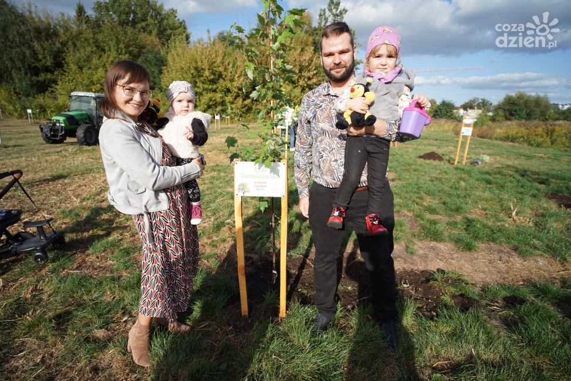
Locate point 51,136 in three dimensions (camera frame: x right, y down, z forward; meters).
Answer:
(-11.10, -2.56, 12.99)

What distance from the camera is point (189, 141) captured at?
2.19 meters

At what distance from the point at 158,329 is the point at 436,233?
4.08 metres

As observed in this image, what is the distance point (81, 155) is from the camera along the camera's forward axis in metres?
10.9

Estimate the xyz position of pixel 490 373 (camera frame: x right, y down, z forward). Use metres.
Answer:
(1.50, 1.34, 2.01)

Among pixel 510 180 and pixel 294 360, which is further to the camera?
pixel 510 180

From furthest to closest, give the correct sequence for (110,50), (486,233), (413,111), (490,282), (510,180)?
(110,50)
(510,180)
(486,233)
(490,282)
(413,111)

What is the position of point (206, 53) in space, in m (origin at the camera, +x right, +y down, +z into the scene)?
(-7.08, -12.31, 24.67)

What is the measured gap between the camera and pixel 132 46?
3662 cm

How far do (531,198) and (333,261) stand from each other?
6386mm

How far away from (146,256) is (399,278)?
9.11ft

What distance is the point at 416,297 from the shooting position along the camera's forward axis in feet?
9.73

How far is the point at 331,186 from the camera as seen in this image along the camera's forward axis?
2.19 metres

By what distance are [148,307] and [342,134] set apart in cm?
193

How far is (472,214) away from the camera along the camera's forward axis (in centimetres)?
533

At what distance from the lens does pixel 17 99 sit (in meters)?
28.4

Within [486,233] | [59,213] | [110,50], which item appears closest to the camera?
[486,233]

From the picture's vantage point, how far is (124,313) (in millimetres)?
2711

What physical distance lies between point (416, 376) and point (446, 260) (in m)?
2.12

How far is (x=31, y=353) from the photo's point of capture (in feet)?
7.44

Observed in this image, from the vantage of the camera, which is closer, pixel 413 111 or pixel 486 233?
pixel 413 111

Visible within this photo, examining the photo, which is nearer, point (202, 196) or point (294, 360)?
point (294, 360)

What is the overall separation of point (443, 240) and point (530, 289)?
1.26 m
